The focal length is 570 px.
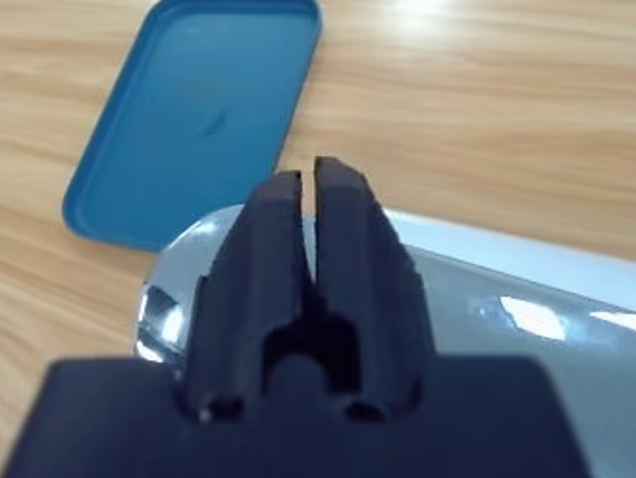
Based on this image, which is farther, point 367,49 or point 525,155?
point 367,49

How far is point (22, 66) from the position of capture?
0.537m

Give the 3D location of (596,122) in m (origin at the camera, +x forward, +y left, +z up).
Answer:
(0.362, -0.173, 0.073)

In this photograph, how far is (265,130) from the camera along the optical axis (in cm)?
42.7

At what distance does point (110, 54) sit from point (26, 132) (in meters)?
0.103

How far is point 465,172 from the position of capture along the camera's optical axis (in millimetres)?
373

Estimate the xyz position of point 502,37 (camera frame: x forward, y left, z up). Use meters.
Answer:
(0.404, -0.129, 0.142)

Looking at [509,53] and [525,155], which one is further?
[509,53]

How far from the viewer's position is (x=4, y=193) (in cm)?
48.0

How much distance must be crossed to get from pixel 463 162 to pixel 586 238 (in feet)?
0.285

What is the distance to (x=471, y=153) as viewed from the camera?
0.377 m

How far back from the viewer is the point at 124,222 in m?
0.431

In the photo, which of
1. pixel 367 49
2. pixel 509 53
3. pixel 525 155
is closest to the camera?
pixel 525 155

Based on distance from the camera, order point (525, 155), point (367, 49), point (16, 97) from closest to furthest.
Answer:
point (525, 155) < point (367, 49) < point (16, 97)

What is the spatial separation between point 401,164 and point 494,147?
0.197 feet

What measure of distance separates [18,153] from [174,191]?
0.571ft

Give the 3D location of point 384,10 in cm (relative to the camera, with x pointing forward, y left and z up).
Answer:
(44.2, -5.2, 17.8)

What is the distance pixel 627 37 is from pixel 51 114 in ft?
1.506

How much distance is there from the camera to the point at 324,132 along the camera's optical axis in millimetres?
415

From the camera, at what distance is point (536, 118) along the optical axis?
374 mm

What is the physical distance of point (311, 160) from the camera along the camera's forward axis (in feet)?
1.340

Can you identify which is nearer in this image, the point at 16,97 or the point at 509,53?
the point at 509,53

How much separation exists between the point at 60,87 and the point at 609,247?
462 mm
